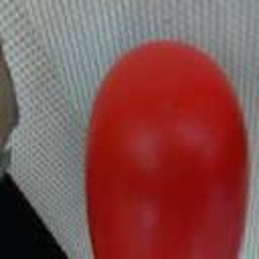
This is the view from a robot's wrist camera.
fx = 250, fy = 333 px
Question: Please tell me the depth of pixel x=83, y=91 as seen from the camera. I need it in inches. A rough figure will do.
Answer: ~4 in

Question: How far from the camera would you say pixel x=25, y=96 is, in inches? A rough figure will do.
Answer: ~4 in

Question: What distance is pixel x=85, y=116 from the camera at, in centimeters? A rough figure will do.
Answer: ~12 cm

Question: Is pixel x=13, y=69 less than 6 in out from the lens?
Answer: yes

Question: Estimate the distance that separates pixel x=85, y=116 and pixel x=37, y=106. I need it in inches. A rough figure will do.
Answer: ~1 in

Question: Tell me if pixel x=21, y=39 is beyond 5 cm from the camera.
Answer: yes

